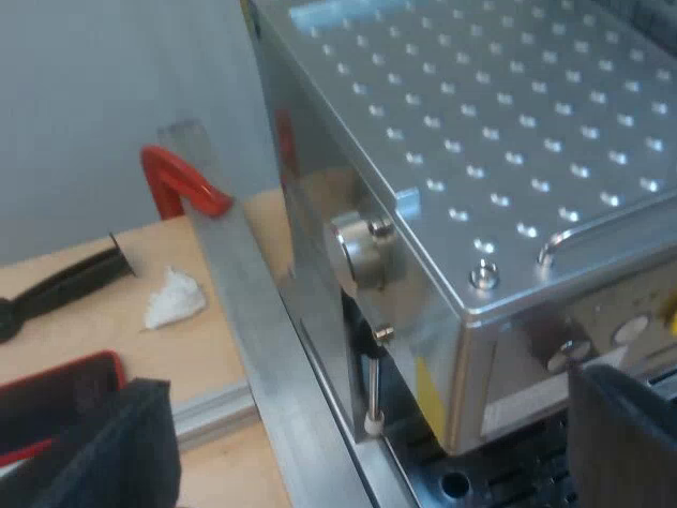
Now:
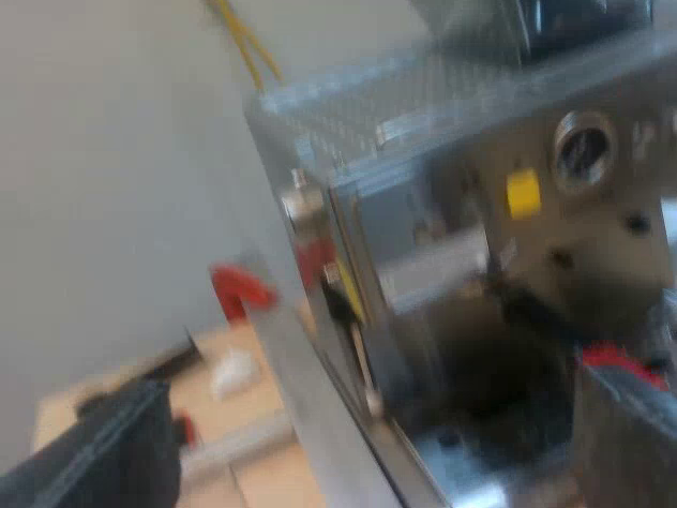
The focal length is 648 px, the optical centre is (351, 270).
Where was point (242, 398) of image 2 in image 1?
[184, 336]
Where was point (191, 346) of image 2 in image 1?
[117, 254]
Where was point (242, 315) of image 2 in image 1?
[178, 213]
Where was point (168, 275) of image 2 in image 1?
[83, 146]
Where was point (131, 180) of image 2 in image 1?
[41, 21]
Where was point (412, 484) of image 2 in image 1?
out of view
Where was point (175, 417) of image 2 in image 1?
[100, 357]
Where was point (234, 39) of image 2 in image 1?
out of view
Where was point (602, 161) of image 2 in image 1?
out of view
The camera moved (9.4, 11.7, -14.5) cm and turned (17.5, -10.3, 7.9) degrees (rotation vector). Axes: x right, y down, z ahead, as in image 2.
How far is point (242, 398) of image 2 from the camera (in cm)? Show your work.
Match in image 1: (184, 336)
Lens distortion: small
Without the rotation = (184, 336) rotated by (-17.5, 10.3, -7.9) degrees = (321, 560)
Shift in y = 560 - 398 = 162 px
Pixels from centre = 560 - 270 = 290 px
Depth = (focal length × move down - pixels from centre × move ahead) / shift = (648 × 11.7 - 290 × (-14.5)) / 162 = (7581.6 - (-4205)) / 162 = 11786.6 / 162 = 72.8 cm
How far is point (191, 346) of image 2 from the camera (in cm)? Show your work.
Match in image 1: (117, 254)
Lens distortion: small
Without the rotation = (117, 254) rotated by (-17.5, 10.3, -7.9) degrees = (249, 478)
Shift in y = 478 - 346 = 132 px
Pixels from centre = 478 - 270 = 208 px
Depth = (focal length × move down - pixels from centre × move ahead) / shift = (648 × 11.7 - 208 × (-14.5)) / 132 = (7581.6 - (-3016)) / 132 = 10597.6 / 132 = 80.3 cm
